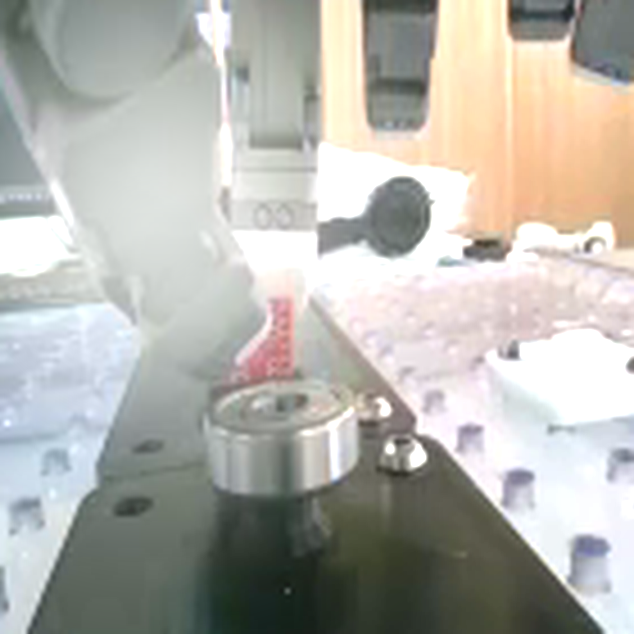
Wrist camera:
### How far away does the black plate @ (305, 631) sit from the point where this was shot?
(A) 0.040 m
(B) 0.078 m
(B)

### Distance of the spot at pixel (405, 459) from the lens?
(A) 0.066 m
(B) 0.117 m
(B)

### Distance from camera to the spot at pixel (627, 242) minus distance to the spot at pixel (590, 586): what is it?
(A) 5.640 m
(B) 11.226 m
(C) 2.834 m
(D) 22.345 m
(C)

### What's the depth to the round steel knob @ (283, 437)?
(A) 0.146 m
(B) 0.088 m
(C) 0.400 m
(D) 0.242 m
(B)

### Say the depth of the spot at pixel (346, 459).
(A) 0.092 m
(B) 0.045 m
(A)

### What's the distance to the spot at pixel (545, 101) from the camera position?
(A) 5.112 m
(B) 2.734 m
(B)

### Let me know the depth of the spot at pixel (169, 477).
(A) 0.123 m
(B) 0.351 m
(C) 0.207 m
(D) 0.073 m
(A)

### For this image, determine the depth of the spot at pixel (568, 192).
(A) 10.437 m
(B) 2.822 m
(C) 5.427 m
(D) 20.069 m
(B)

